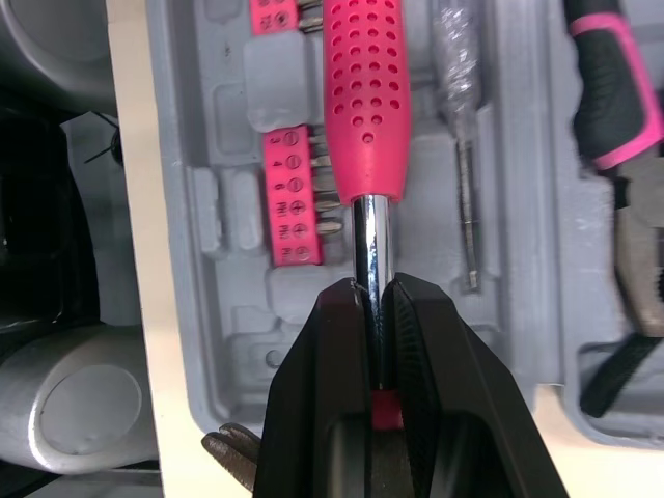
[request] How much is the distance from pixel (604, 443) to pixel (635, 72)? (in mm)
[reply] 113 mm
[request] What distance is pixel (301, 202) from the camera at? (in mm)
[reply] 137 mm
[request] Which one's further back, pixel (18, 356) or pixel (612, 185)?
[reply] pixel (18, 356)
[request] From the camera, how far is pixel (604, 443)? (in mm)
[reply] 130 mm
